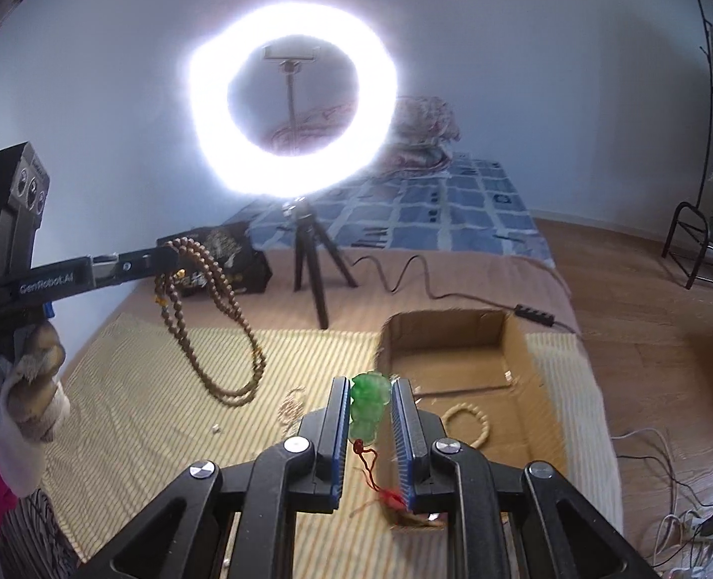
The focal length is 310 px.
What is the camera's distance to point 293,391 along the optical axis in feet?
1.245

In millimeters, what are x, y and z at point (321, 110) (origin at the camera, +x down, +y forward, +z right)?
(-699, 1053, -139)

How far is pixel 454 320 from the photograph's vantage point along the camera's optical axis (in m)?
0.384

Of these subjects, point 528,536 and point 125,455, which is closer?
point 528,536

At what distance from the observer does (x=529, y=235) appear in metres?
0.691

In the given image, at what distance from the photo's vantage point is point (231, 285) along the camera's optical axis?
1.842 ft

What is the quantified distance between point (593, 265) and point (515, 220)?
69.7 centimetres

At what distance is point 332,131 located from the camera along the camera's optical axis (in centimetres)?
106.0

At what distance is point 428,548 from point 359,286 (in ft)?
1.430

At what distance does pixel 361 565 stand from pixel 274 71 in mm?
1578

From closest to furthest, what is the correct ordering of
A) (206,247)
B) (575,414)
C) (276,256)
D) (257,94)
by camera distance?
(575,414)
(206,247)
(276,256)
(257,94)

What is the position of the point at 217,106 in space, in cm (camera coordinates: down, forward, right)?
(-24.4, 32.5, -18.3)

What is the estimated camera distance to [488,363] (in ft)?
1.208

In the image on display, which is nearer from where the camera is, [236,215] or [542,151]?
[236,215]

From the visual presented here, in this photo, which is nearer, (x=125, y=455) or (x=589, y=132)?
(x=125, y=455)

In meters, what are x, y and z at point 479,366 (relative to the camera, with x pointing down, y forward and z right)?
(0.098, 0.367, 0.158)

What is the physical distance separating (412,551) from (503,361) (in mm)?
262

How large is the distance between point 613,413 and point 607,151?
1407 mm

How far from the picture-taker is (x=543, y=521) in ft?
0.131

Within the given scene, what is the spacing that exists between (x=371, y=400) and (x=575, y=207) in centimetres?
184.6

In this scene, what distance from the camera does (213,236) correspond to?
1.752 ft

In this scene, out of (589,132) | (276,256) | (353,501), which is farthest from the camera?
(589,132)

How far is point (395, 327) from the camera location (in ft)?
1.292
